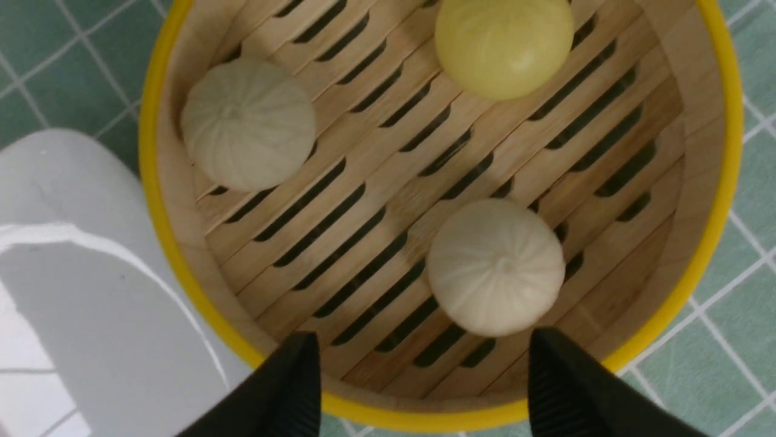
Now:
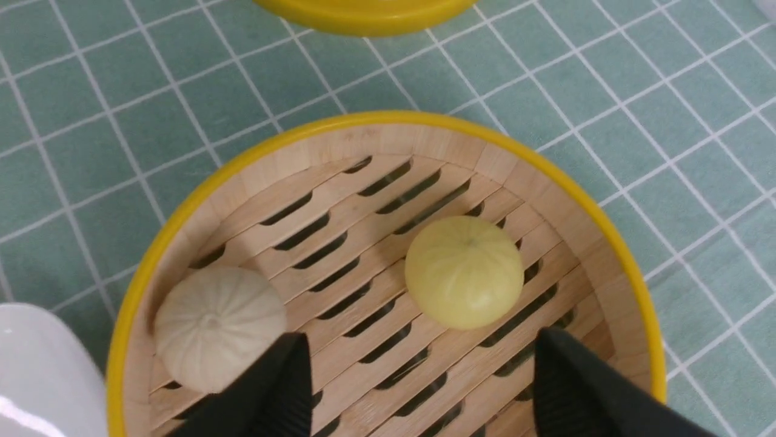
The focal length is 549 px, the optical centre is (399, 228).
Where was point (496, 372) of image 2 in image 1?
[547, 146]
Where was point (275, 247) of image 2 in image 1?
[294, 41]
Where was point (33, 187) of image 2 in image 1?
[44, 18]
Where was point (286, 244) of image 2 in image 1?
[305, 36]
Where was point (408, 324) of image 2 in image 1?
[447, 107]
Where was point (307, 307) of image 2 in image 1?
[336, 102]
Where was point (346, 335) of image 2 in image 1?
[382, 126]
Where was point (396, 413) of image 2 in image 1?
[442, 197]
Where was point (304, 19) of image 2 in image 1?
out of view
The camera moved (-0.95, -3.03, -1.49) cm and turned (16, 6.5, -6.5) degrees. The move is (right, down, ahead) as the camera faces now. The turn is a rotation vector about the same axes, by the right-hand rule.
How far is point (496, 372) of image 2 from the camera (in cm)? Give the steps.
Same point in image 1: (547, 146)
Lens distortion: small
Corrected for the turn = (547, 146) rotated by (-16, -6.5, 6.5) degrees = (481, 314)
Parallax in y = 314 − 372 = -58 px
Pixels from centre = 314 − 228 = 86 px
Depth = (focal length × move down − pixels from centre × move ahead) ÷ parallax = (549 × (-3.03) − 86 × (-1.49)) ÷ (-58) = (-1663.47 − (-128.14)) ÷ (-58) = -1535.33 ÷ (-58) = 26.5 cm
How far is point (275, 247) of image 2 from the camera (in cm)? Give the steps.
Same point in image 1: (294, 41)
Lens distortion: small
Corrected for the turn = (294, 41) rotated by (-16, -6.5, 6.5) degrees = (248, 185)
Parallax in y = 185 − 247 = -62 px
Pixels from centre = 185 − 228 = -43 px
Depth = (focal length × move down − pixels from centre × move ahead) ÷ parallax = (549 × (-3.03) − (-43) × (-1.49)) ÷ (-62) = (-1663.47 − 64.07) ÷ (-62) = -1727.54 ÷ (-62) = 27.9 cm
